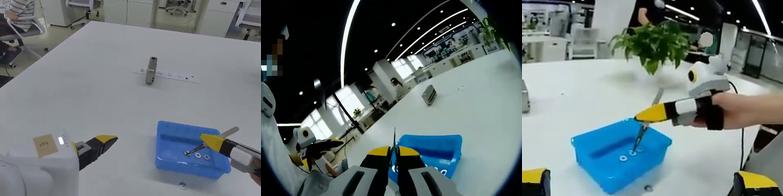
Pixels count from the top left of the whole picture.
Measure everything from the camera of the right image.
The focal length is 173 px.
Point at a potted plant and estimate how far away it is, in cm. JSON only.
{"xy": [655, 44], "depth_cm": 72.7}
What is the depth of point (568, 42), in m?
2.756
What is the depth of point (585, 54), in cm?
283.6
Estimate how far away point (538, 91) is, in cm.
56.7
